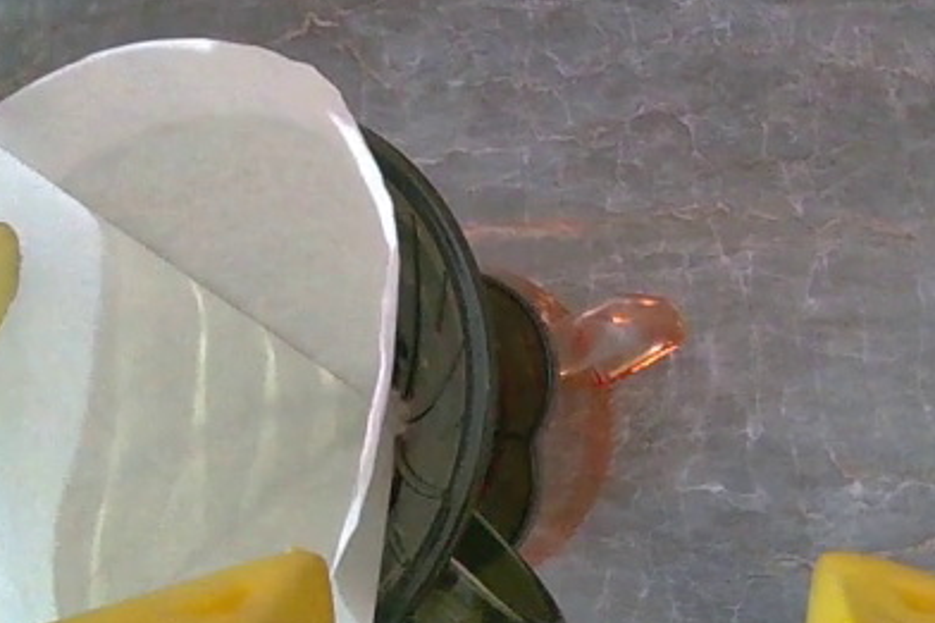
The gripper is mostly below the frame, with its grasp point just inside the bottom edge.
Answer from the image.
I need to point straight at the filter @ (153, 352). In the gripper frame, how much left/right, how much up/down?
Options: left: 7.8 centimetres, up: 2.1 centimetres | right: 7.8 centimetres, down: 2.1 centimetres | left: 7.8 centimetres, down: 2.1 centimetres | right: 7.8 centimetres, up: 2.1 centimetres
left: 7.8 centimetres, down: 2.1 centimetres
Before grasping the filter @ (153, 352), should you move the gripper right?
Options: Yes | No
No
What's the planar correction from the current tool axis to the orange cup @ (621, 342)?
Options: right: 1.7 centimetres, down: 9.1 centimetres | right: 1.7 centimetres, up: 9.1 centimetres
right: 1.7 centimetres, down: 9.1 centimetres
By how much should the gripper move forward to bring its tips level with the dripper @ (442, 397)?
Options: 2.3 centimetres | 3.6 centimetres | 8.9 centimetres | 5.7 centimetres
5.7 centimetres
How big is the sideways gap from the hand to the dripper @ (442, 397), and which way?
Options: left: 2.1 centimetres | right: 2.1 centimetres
left: 2.1 centimetres
